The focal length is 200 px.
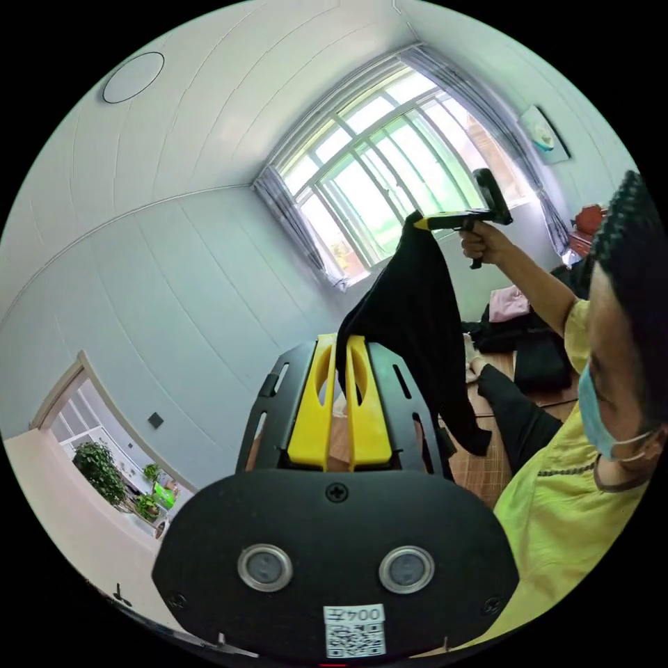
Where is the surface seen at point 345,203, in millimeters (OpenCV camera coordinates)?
(108, -1949, 2455)

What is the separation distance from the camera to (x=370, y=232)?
257.6 cm

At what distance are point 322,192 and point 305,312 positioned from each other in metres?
1.850

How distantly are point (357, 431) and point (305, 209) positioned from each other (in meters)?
3.496

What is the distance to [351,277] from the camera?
305.6 centimetres

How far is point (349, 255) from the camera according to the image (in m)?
2.917

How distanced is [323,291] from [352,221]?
1.254m

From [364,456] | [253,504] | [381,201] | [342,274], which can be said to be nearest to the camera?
[253,504]

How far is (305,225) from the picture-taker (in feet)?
9.135

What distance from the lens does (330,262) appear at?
3148mm

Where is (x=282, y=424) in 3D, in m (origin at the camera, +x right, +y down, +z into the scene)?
(-0.021, 0.033, 0.069)

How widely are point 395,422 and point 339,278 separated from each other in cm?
330.8

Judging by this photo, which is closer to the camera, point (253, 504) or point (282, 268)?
point (253, 504)

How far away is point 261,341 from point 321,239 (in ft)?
6.284

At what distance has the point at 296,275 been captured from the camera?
113.86 inches

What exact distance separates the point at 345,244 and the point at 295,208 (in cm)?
98.6

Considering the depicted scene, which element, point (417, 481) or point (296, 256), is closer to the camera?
point (417, 481)

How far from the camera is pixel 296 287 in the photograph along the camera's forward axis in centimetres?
287.9

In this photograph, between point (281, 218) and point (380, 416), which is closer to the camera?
point (380, 416)

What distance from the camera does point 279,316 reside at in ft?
8.435

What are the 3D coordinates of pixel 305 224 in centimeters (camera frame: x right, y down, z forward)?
(-51.7, -179.5, 277.3)

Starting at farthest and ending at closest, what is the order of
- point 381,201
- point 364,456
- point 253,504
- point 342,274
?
point 342,274 → point 381,201 → point 364,456 → point 253,504

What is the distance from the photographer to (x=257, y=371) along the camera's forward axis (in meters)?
2.172
